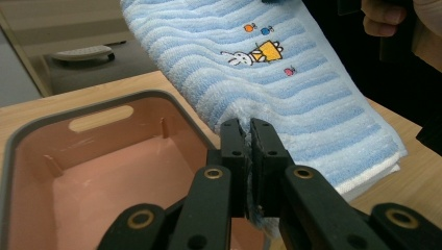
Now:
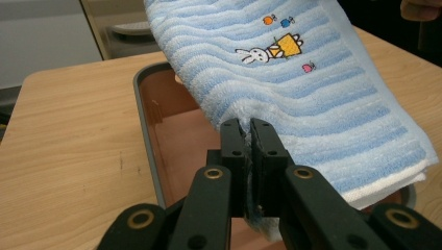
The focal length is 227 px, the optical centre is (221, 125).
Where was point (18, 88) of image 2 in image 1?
out of view
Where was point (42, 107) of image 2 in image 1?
out of view
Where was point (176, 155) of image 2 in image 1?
[73, 213]
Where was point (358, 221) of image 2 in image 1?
on the gripper
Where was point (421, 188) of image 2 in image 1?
hidden
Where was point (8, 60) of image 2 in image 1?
out of view
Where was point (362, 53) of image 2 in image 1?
moved
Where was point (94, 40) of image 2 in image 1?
[25, 70]
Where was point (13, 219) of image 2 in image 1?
out of view
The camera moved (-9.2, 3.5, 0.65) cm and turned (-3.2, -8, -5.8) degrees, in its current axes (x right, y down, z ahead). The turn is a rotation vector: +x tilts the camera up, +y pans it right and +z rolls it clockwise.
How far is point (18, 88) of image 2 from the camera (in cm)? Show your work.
Match in image 1: out of view, so can't triangulate
Depth ≈ 123.3 cm
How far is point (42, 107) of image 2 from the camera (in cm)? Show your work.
Match in image 1: out of view, so can't triangulate
Depth ≈ 36.5 cm
